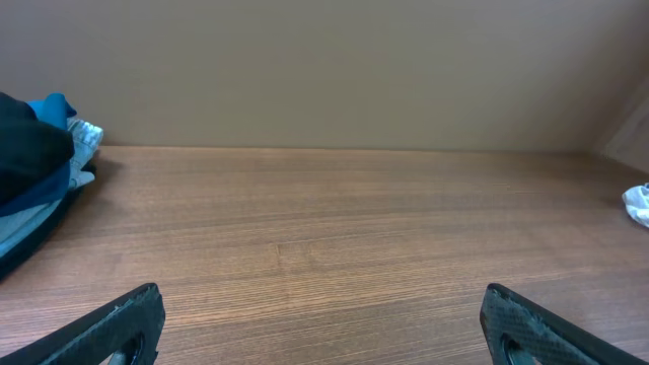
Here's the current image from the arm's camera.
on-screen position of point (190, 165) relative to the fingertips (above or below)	Above.
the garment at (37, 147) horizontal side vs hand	Left.
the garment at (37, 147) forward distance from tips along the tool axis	0.233 metres.
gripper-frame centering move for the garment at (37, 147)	Left by 0.286 metres / down by 0.037 metres.
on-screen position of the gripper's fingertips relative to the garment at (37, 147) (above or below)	Below.
